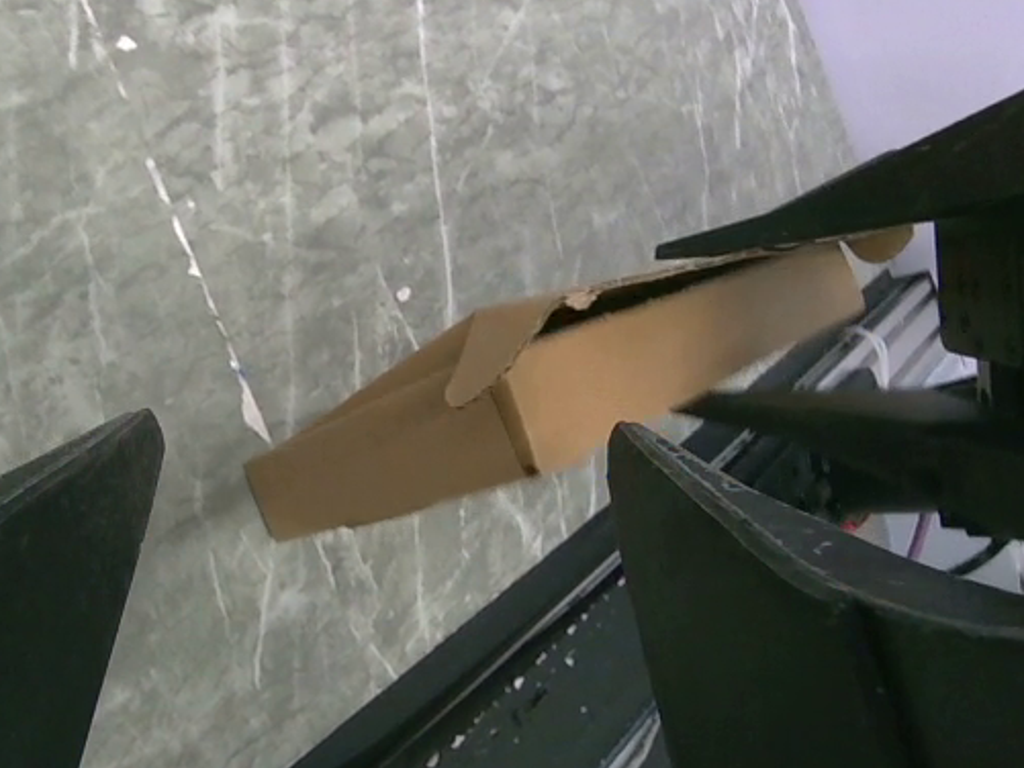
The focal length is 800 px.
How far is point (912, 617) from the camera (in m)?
0.06
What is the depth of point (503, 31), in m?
0.41
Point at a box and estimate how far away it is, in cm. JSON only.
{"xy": [526, 385], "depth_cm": 18.0}
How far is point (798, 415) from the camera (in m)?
0.21
